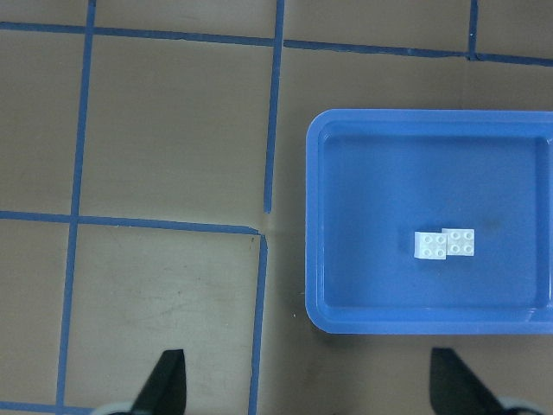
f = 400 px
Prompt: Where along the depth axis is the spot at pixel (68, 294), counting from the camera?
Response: 19.8 in.

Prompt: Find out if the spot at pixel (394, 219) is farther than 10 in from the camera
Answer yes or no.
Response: Yes.

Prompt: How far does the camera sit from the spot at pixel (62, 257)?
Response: 19.8 in.

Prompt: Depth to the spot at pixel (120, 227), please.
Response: 19.8 in.

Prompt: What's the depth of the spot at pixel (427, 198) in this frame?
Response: 19.9 in.

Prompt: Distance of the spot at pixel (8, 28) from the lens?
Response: 20.1 in.

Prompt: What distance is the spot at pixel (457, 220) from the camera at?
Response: 19.8 in.

